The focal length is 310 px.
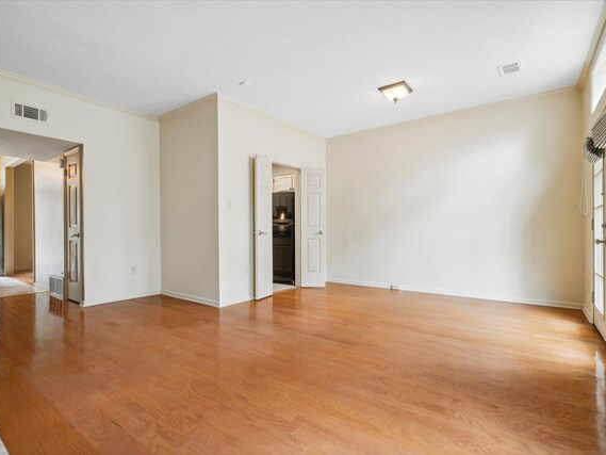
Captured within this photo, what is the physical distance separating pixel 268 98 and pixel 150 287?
353cm

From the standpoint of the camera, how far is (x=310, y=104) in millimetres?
4802

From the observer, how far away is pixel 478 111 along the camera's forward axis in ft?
16.1

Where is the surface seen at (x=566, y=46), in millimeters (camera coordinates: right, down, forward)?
(2723, -1877, 3287)

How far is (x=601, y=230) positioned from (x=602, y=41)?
1867 mm

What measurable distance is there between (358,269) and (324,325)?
265cm

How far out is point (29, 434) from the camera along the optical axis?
1680mm

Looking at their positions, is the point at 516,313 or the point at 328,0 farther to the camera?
the point at 516,313

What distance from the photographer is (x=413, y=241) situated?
5.47 meters

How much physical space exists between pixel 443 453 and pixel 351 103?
4382 mm

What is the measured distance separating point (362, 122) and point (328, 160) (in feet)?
3.99

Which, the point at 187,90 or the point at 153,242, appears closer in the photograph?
the point at 187,90

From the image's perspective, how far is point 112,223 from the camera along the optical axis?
4714 millimetres

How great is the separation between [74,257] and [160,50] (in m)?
3.28

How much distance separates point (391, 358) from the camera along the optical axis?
2691 mm

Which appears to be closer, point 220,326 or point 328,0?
point 328,0

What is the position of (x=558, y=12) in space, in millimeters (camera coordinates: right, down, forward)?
(2225, -1875, 2763)

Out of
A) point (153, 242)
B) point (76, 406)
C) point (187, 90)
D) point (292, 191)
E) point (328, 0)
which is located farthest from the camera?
point (292, 191)

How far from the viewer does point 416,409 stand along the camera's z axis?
194 centimetres

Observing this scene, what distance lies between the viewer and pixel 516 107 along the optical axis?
15.2 feet

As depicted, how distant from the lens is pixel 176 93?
4291 millimetres

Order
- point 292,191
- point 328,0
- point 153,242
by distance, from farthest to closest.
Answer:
point 292,191 → point 153,242 → point 328,0

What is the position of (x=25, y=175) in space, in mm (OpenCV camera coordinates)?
(-7343, -1378, 8188)
